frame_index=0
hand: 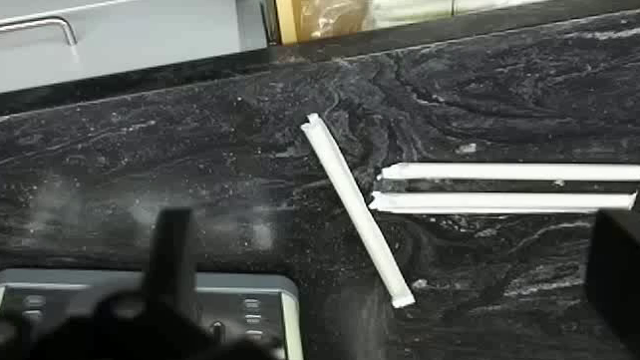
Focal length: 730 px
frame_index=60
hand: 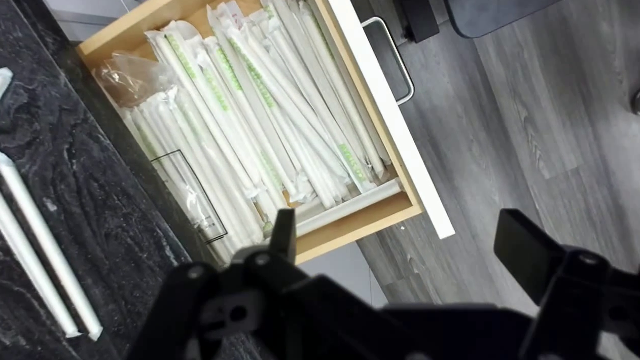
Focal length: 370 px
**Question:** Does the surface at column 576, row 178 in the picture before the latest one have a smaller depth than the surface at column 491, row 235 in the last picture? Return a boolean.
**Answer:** True

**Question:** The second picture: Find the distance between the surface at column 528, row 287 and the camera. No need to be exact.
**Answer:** Approx. 13 cm.

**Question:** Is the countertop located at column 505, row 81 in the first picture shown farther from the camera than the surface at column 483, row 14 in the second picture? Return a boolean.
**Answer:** True

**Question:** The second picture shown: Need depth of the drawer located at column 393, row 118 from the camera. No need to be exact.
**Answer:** Approx. 39 cm.

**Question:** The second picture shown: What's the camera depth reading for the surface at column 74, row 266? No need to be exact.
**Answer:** Approx. 43 cm.

